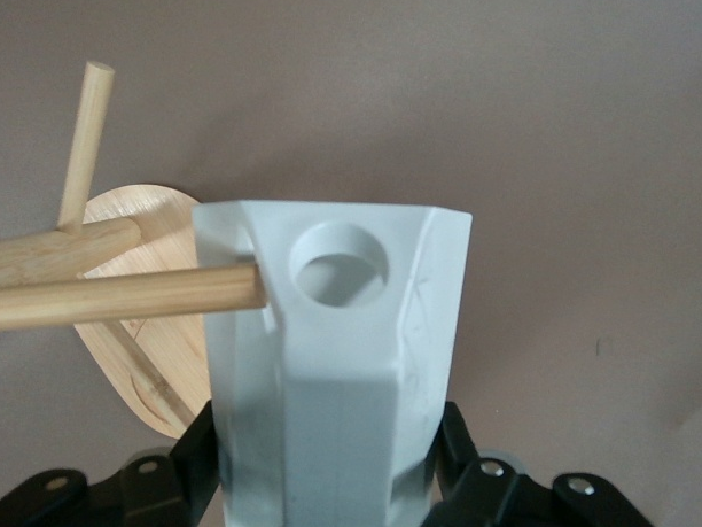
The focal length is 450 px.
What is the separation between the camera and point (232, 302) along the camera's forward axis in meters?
0.13

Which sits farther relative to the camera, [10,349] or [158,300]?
[10,349]

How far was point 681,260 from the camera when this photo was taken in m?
0.53

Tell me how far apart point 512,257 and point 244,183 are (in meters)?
0.27

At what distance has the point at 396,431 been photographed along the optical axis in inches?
5.00

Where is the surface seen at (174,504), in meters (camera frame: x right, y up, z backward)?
(-0.037, -0.050, -0.092)

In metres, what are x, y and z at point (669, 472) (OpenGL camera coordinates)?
(0.415, -0.272, -0.564)

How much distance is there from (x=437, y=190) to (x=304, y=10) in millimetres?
191

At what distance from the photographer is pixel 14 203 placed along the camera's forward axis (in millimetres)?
320

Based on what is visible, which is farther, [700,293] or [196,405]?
[700,293]

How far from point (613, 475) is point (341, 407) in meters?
0.57

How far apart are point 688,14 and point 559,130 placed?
0.718 ft

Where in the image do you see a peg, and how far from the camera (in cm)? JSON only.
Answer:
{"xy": [127, 297], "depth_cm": 9.7}

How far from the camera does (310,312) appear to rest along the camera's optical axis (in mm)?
121

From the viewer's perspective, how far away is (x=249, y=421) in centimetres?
14.3

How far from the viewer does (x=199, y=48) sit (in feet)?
1.13

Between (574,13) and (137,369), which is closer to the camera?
(137,369)

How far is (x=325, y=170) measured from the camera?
0.39 metres
